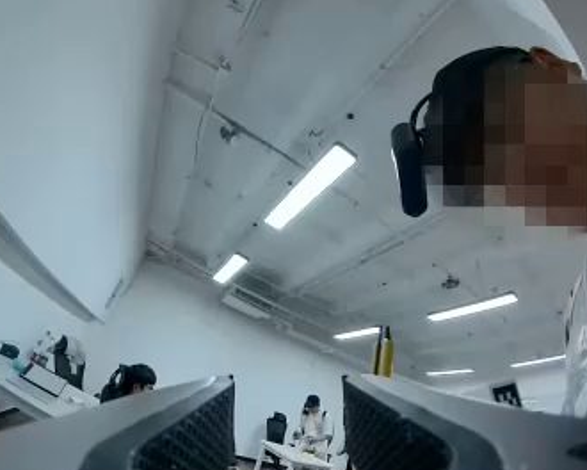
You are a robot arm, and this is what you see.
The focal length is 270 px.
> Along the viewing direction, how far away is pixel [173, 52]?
166.1 cm.
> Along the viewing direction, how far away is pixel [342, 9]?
140.1 cm.
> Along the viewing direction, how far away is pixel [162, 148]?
252.2 cm.
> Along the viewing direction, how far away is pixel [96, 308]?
314.3 cm.
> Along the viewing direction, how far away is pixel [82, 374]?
218.0 cm.
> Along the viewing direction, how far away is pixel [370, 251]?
354.2 cm.
